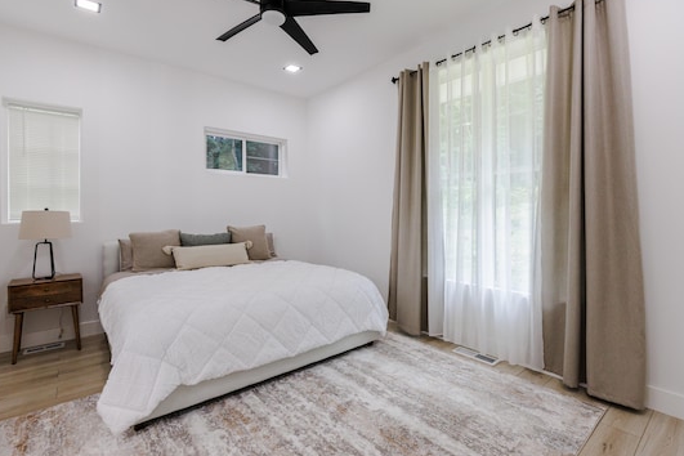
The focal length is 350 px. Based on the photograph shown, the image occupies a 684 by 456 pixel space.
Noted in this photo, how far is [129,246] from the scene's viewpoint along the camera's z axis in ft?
10.7

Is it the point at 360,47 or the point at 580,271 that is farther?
the point at 360,47

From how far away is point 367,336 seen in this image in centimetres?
302

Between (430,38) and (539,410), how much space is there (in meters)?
3.11

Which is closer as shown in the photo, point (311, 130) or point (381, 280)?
point (381, 280)

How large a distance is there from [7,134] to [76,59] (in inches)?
36.2

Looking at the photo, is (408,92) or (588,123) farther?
(408,92)

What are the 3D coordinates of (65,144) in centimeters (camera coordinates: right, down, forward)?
(-267, -80, 317)

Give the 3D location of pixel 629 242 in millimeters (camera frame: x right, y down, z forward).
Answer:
(1696, 82, 2141)

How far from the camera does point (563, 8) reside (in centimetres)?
245

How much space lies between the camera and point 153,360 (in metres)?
1.83

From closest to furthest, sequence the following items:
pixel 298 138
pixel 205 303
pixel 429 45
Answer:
pixel 205 303, pixel 429 45, pixel 298 138

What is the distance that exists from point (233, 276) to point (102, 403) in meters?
1.27

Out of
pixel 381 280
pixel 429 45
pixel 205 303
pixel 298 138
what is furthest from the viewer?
pixel 298 138

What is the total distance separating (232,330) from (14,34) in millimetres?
3266

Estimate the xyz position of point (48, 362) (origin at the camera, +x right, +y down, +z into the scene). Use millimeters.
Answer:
(-2321, 1057, 2657)

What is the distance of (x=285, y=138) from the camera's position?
4.69m

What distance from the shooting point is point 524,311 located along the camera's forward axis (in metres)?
2.71

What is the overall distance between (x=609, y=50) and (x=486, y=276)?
5.68 ft

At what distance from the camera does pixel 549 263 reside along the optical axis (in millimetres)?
2472

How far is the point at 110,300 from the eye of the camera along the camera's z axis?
243cm

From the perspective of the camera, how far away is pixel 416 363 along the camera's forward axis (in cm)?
275

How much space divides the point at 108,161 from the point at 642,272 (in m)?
4.36
